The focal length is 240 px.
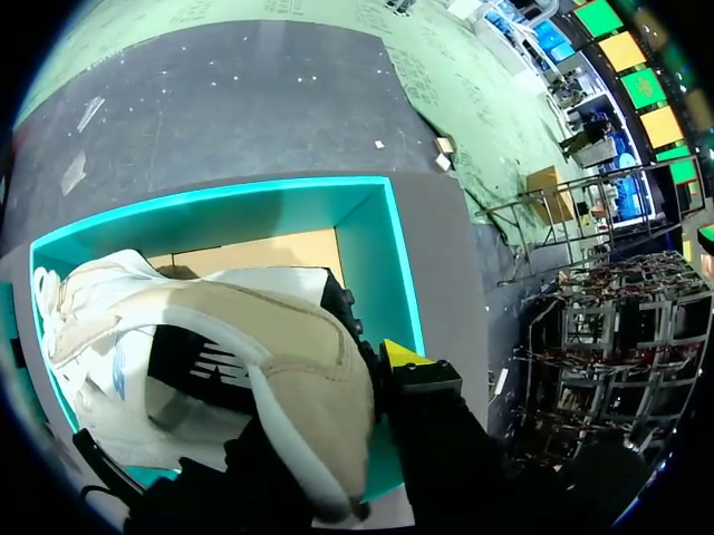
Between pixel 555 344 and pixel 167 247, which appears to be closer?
pixel 167 247

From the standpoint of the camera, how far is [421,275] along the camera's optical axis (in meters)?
0.358

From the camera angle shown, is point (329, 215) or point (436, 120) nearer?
point (329, 215)

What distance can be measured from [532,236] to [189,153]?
109.87 inches

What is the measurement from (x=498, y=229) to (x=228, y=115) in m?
2.008

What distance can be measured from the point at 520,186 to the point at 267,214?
2550mm

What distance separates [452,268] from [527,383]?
2.388 metres

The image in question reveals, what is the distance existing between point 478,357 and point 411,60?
7.788ft

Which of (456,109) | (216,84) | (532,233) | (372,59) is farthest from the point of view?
(532,233)

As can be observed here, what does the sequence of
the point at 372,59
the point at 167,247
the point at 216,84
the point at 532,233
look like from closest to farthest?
the point at 167,247, the point at 216,84, the point at 372,59, the point at 532,233

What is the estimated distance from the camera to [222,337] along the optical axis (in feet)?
0.204

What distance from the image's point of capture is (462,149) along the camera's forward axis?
5.269ft

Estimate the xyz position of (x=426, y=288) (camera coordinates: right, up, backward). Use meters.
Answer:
(0.101, -0.049, -0.360)

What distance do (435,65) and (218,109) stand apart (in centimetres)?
211.9

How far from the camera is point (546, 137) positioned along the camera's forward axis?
2.859 meters

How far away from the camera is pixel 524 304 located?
68.75 inches

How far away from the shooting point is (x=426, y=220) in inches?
14.80

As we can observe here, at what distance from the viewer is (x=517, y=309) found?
66.11 inches

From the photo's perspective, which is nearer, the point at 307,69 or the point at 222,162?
the point at 222,162

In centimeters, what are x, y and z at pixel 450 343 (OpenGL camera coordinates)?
(15.1, -14.9, -36.7)

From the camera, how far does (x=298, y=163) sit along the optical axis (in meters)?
1.088

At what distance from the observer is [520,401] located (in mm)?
1667

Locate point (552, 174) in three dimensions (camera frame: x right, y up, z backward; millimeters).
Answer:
(1945, 842, -1721)
